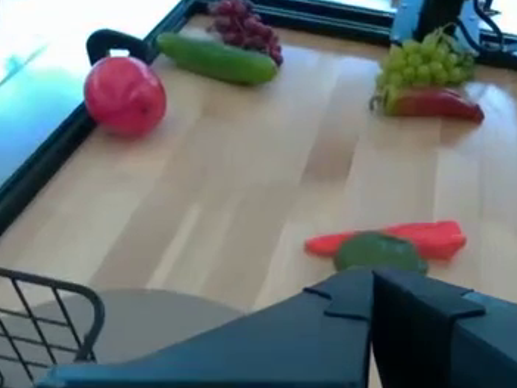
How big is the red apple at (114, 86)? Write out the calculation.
True size ≈ 8.9 cm
Endpoints: (94, 66), (153, 125)
Size in the image = √((153 - 94)² + (125 - 66)²) = 83 px
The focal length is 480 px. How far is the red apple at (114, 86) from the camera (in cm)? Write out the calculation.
Depth = focal length × true size / size in the image = 480 × 8.9 / 83 = 51.5 cm
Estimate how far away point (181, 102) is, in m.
0.58
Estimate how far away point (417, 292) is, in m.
0.08
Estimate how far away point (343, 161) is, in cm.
53.5
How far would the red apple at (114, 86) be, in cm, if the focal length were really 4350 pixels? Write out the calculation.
Depth = focal length × true size / size in the image = 4350 × 8.9 / 83 = 466.4 cm
